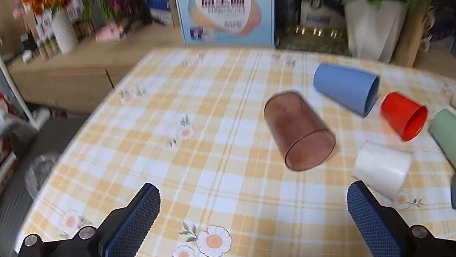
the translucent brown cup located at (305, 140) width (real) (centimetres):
6.2
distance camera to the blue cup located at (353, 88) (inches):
13.2
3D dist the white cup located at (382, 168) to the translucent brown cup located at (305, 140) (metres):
0.098
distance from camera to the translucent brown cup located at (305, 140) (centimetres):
25.6
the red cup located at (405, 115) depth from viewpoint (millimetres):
292
